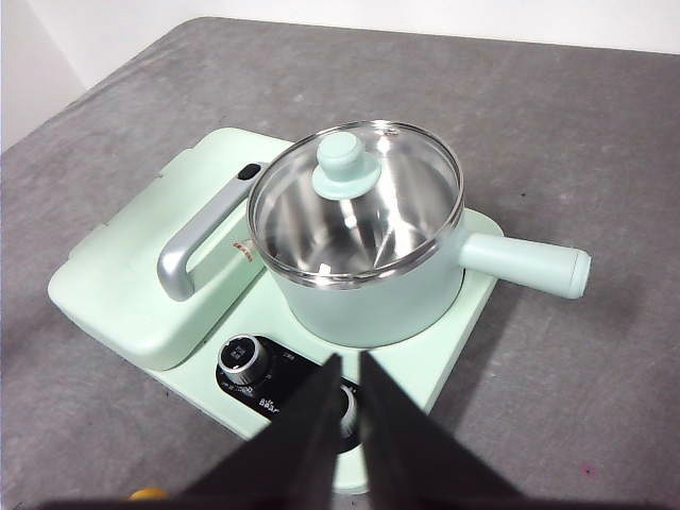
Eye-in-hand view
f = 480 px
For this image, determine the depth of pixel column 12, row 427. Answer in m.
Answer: 0.446 meters
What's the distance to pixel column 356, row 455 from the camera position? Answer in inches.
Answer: 12.3 inches
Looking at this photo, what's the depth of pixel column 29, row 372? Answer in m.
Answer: 0.484 meters
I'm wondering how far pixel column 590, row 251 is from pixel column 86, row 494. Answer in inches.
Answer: 18.8 inches
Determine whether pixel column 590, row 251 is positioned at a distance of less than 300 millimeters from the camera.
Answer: no
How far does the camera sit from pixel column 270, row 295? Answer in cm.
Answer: 41.1 centimeters
